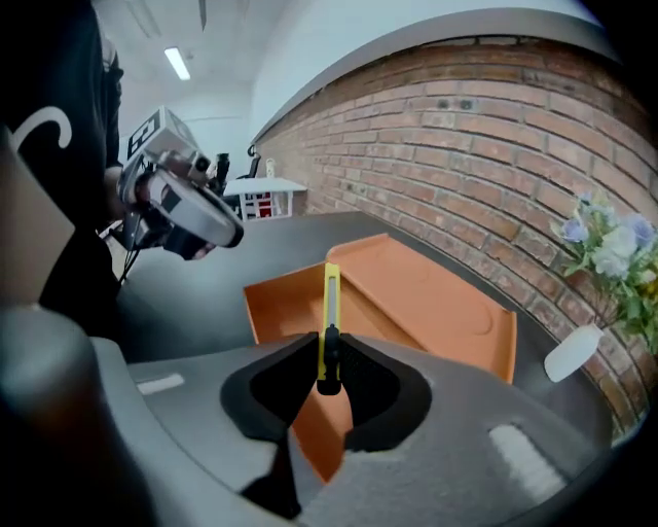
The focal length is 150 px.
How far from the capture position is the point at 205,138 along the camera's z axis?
2.247m

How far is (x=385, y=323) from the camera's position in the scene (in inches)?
6.66

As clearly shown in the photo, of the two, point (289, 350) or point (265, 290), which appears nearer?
point (289, 350)

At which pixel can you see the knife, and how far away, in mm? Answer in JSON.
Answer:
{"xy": [330, 305], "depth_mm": 124}

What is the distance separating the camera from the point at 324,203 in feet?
3.109

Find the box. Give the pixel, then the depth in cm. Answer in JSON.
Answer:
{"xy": [432, 297], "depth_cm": 16.1}

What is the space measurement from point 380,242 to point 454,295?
0.475ft

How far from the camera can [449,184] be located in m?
0.349

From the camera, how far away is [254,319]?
190 millimetres

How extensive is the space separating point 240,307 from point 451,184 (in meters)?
0.568

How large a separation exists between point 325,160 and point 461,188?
0.756m

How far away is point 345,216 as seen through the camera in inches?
23.22

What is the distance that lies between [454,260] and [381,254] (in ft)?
1.056

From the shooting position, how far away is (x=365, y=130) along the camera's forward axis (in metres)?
0.540

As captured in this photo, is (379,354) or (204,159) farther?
(204,159)

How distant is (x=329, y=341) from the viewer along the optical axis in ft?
0.362

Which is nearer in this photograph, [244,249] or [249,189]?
[244,249]

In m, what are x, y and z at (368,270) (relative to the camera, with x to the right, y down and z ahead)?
(0.050, 0.012, 0.198)

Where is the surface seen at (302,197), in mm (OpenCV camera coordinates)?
(-223, -524, 1214)
